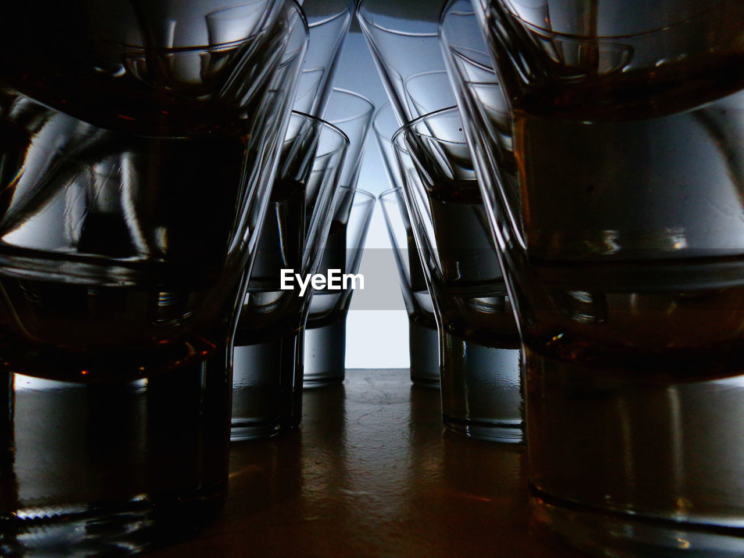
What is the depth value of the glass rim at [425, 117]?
247 mm
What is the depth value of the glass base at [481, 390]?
249 mm
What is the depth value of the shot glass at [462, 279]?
252 mm
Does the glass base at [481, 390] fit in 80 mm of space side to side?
yes
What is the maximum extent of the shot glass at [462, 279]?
106 mm
